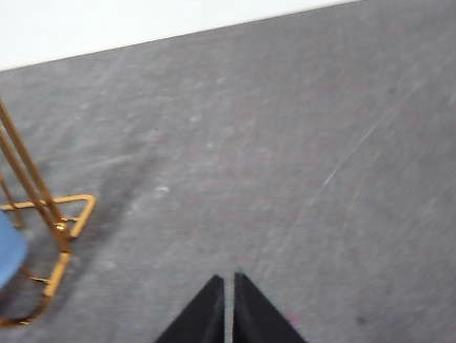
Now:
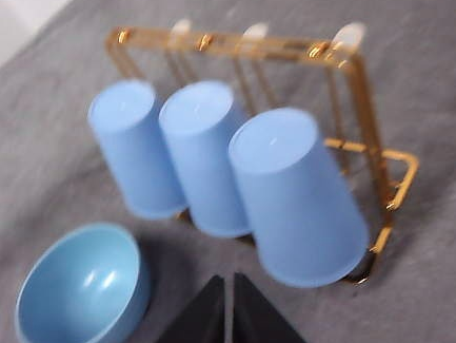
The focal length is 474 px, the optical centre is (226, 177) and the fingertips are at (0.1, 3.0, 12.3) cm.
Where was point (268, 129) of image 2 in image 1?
out of view
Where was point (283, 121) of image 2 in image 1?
out of view
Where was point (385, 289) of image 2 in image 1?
[64, 314]
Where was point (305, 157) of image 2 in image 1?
out of view
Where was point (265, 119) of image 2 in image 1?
out of view
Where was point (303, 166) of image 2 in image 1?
out of view
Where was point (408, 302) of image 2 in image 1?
[88, 316]
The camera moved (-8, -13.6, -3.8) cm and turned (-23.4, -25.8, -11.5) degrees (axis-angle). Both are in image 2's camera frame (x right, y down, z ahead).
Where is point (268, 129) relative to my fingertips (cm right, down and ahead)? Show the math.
Same point in image 1: out of view, so can't triangulate
Depth by eye ≈ 29.8 cm
Right of the camera = (x - centre x) · depth / focal length = (268 - 226) · 29.8 / 474 = 2.6 cm
Down from the camera = (y - centre y) · depth / focal length = (129 - 177) · 29.8 / 474 = -3.0 cm
Offset = (right, down, depth) - fingertips = (2.6, -3.0, 29.8) - (0.1, 3.0, 12.3) = (2.5, -6.0, 17.5) cm
Would the fingertips close on that exact spot? no
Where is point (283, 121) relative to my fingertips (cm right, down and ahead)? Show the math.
Same point in image 1: out of view, so can't triangulate
Depth by eye ≈ 29.7 cm
Right of the camera = (x - centre x) · depth / focal length = (283 - 226) · 29.7 / 474 = 3.6 cm
Down from the camera = (y - centre y) · depth / focal length = (121 - 177) · 29.7 / 474 = -3.5 cm
Offset = (right, down, depth) - fingertips = (3.6, -3.5, 29.7) - (0.1, 3.0, 12.3) = (3.5, -6.5, 17.4) cm
Would the fingertips close on that exact spot? no
